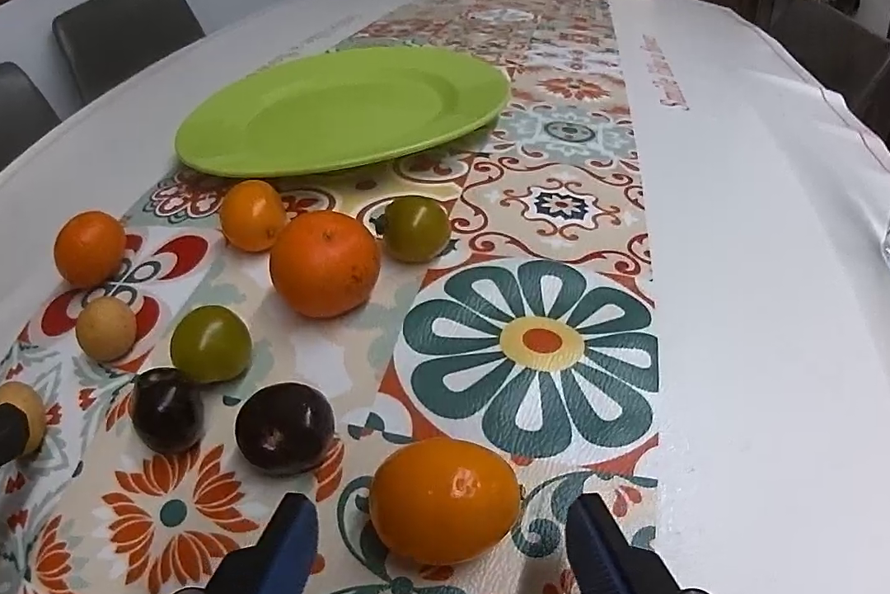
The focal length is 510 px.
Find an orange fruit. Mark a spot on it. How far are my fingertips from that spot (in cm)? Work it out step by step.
Where the fingertips would meet: pixel (446, 505), depth ≈ 12.9 cm
Orange fruit: pixel (445, 500), depth ≈ 11.3 cm
Forward = object depth - fingertip depth = 11.3 - 12.9 = -1.6 cm
Right of the fingertips ≈ 0.0 cm
Down from the fingertips ≈ -0.6 cm
Distance = √(forward² + right² + down²) = √((-1.6)² + 0.0² + (-0.6)²) = 1.7 cm
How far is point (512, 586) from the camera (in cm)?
12.2
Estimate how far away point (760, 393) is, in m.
0.157
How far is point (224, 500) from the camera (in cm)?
13.9
